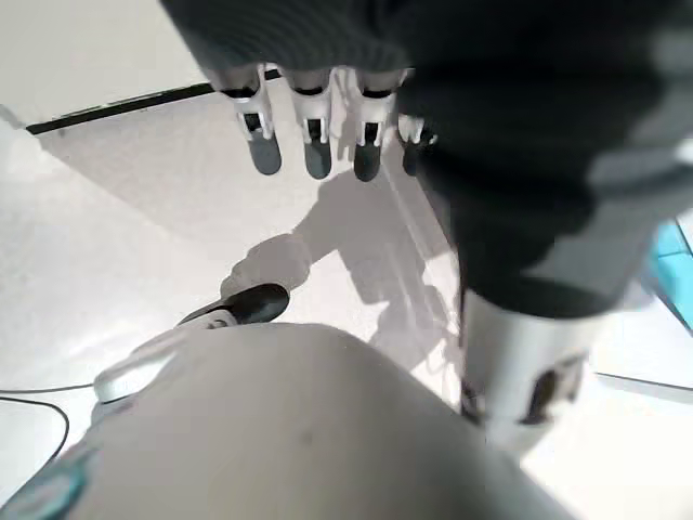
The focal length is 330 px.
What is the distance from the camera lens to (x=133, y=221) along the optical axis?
56.2cm

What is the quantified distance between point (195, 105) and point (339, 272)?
1.262 ft

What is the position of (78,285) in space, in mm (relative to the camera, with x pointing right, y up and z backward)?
(-427, 0, -549)

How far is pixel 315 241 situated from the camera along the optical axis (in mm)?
579

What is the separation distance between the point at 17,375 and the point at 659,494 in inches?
34.10

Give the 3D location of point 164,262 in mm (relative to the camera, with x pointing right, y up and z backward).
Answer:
(-293, 38, -556)

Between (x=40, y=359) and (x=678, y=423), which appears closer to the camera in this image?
(x=678, y=423)

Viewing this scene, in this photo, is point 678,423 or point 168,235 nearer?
point 678,423

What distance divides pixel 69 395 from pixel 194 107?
508mm

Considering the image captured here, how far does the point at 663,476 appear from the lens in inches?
14.66

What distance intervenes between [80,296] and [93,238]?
3.77 inches

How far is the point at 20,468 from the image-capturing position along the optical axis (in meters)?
0.480

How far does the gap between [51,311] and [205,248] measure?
25.8 centimetres

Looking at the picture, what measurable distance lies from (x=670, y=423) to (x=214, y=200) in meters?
0.682

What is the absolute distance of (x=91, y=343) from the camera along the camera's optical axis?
0.536 m

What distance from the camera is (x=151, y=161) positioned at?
57.7 cm

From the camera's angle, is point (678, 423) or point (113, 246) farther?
point (113, 246)

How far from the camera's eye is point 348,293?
572 millimetres

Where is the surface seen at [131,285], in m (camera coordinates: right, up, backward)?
(-0.342, 0.000, -0.549)

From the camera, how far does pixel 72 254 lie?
554 mm

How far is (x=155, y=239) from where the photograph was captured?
561 mm
